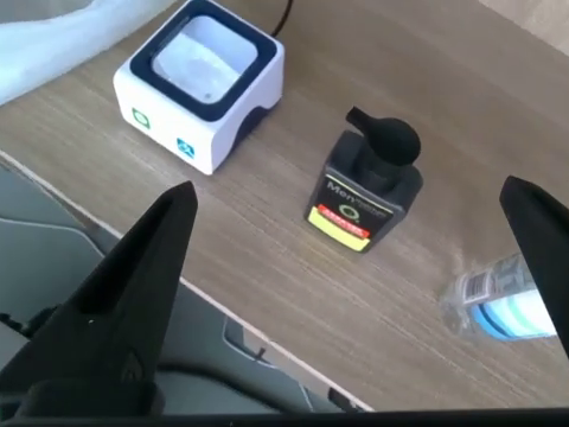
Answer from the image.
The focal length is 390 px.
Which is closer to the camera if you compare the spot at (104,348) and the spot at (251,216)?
the spot at (104,348)
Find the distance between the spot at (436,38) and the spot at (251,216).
29.9 centimetres
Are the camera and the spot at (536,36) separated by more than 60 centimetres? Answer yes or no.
no
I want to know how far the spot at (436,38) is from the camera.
42.5 centimetres
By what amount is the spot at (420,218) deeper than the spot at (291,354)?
5.2 centimetres
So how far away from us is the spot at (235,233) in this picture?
32.6 centimetres
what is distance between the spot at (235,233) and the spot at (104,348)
25.7 centimetres
